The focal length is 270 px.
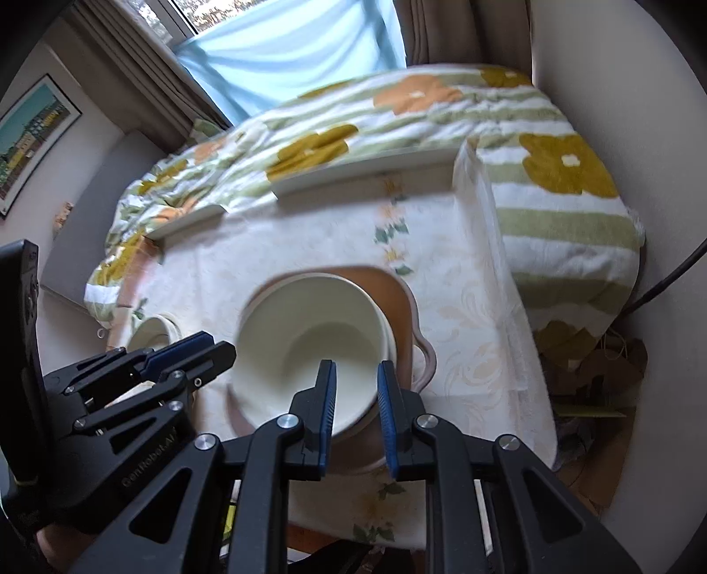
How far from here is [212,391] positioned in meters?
0.287

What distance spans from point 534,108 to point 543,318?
2.193ft

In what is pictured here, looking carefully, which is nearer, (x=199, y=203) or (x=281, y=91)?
(x=199, y=203)

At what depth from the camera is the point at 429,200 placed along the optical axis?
0.300m

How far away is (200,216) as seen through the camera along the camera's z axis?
0.428 m

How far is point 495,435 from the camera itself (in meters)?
0.180

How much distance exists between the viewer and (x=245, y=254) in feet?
1.203

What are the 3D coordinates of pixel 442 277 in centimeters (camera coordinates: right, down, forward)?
(8.9, -2.4, 25.6)

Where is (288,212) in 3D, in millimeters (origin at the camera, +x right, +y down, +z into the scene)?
(-92, -128, 369)

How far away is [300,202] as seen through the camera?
14.39 inches

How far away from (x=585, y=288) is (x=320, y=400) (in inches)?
22.99

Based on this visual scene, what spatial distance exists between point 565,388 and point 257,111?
2033 millimetres

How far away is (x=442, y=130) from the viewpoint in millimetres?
628

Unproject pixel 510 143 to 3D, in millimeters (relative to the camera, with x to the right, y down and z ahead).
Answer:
(410, -410, 527)

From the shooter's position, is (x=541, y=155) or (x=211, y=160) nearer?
(x=541, y=155)

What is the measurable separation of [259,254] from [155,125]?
68.79 inches

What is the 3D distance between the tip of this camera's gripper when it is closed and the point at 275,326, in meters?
0.064

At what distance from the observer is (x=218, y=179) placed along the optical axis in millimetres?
912

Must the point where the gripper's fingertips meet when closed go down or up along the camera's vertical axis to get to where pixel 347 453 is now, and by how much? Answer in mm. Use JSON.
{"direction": "down", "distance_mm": 60}

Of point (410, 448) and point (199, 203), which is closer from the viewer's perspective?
point (410, 448)

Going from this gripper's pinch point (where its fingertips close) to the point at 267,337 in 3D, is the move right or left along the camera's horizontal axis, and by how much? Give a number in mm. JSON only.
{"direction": "left", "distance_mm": 55}

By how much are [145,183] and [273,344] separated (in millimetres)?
1465

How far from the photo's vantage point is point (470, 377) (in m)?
0.209

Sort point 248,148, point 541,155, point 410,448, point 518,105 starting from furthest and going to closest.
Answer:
point 248,148 → point 518,105 → point 541,155 → point 410,448

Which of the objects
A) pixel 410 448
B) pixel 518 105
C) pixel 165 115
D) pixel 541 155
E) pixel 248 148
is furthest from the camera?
pixel 165 115

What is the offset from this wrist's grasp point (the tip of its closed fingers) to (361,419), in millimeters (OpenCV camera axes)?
(4, 27, 7)

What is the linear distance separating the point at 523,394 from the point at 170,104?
6.500ft
